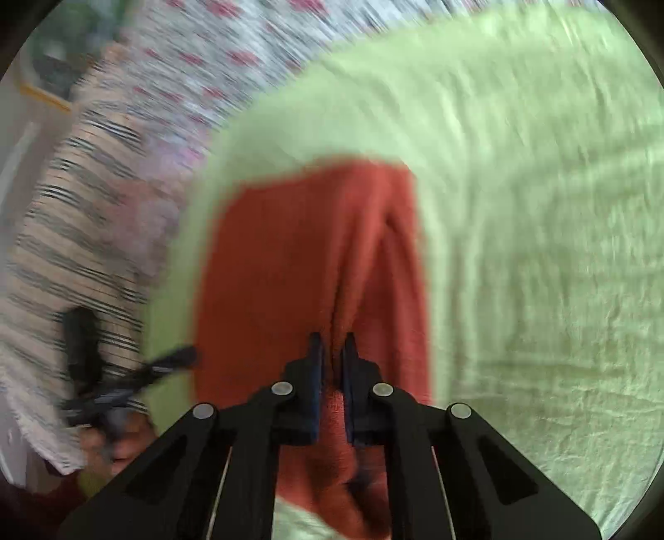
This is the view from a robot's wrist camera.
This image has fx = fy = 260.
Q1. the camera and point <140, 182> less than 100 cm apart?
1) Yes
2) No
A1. 1

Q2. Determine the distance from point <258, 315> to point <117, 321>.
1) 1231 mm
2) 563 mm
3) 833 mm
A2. 2

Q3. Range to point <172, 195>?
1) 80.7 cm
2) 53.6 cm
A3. 2

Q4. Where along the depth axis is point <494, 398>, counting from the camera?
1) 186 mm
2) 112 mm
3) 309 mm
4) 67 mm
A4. 2

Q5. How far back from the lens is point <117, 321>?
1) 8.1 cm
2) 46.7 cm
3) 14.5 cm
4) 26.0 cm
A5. 2

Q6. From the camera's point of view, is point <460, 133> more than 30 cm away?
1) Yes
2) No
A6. 2

